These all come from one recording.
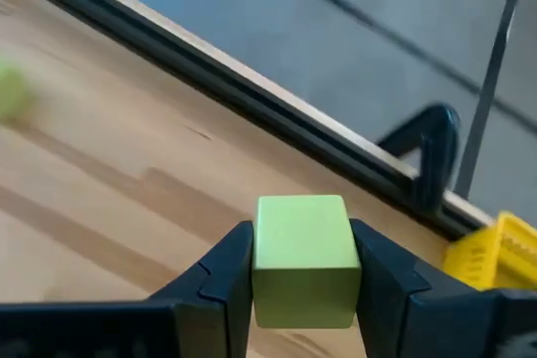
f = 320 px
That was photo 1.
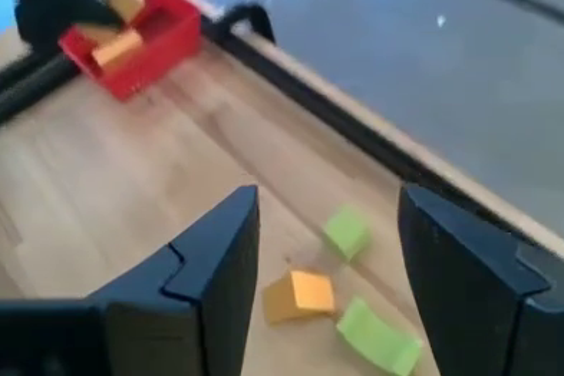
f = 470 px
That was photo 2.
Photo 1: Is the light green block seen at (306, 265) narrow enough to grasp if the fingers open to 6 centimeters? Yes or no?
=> yes
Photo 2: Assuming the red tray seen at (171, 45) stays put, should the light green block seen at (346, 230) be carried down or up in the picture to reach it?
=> up
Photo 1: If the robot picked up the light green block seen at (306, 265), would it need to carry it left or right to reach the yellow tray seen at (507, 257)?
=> right
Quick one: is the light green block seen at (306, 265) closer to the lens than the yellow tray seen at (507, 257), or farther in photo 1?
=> closer
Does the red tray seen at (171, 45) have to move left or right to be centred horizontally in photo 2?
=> right
